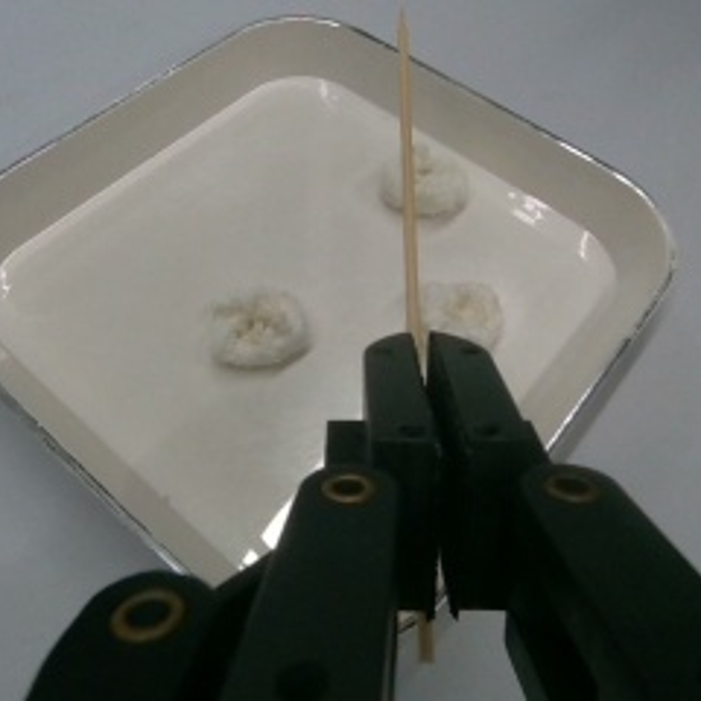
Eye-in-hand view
1. Is the white puff at x=261, y=337 more than 2 inches wide, edge to edge? Format: JSON
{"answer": false}
2. The square white tray at x=200, y=197 from the white puff at x=261, y=337, distance, in inches? Format: JSON
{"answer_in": 2.3}
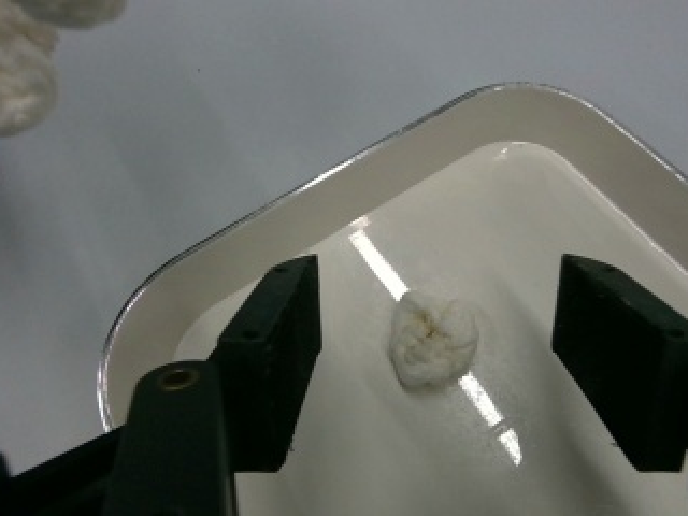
3. The fluffy white cotton wad at x=433, y=325 from the tray at x=517, y=181, distance, in inches? Format: JSON
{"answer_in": 2.3}
